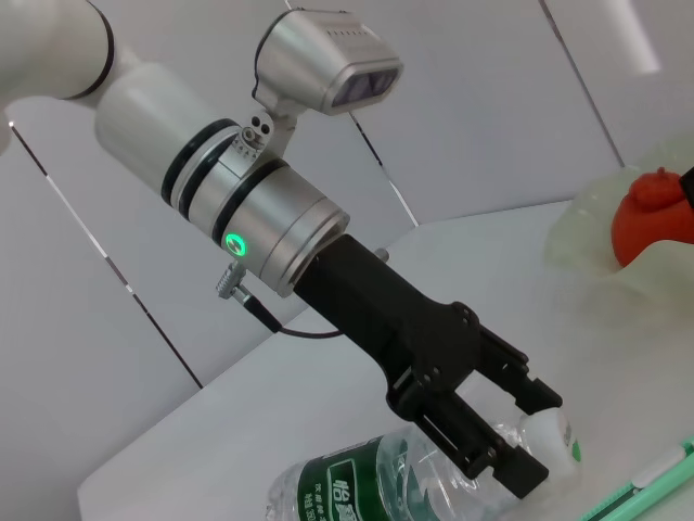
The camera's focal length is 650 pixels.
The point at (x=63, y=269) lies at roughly 33 inches from the camera.
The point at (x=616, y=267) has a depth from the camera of 20 inches.
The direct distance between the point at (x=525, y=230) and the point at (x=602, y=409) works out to 15 inches.
